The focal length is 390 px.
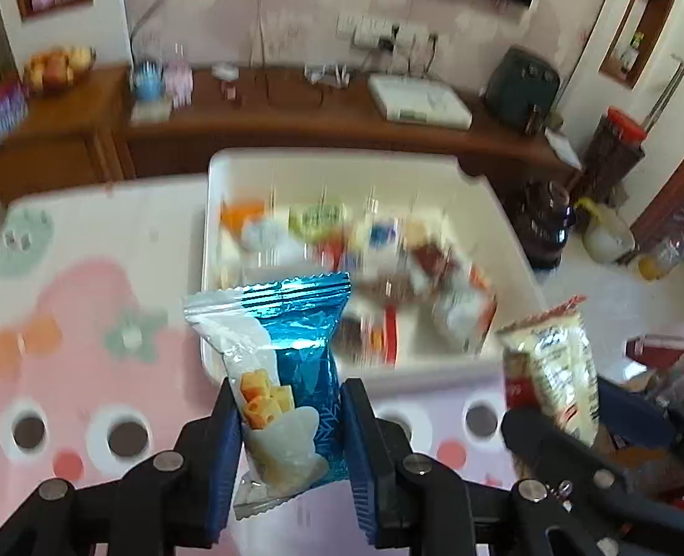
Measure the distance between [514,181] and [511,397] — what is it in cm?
147.6

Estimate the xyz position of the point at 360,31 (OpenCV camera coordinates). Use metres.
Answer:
(0.098, -0.895, 1.199)

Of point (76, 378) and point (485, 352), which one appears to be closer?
point (76, 378)

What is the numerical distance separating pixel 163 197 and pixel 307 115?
0.781m

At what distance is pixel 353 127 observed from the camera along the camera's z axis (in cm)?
112.3

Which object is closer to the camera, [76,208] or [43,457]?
[43,457]

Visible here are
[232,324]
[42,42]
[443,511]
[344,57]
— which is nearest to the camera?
[443,511]

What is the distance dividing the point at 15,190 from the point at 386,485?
4.441 feet

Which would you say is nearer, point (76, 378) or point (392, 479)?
point (392, 479)

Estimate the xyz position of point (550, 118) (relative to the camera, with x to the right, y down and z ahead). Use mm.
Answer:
(937, -697, 1413)

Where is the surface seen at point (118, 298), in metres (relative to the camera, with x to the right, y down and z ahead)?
(-0.239, 0.021, 0.365)

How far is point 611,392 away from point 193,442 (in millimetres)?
167

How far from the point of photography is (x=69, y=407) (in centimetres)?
29.0

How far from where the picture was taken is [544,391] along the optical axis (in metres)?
0.123

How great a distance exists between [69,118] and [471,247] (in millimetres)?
1041

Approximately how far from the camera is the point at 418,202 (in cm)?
49.0

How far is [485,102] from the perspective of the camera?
1.405m

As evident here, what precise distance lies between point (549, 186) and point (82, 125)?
4.893 ft

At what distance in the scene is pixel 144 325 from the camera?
1.165 ft

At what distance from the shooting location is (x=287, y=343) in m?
0.110

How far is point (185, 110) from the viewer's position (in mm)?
1043

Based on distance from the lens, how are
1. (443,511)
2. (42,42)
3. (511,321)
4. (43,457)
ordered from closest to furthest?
(443,511)
(43,457)
(511,321)
(42,42)

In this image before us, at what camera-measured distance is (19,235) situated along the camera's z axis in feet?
1.241
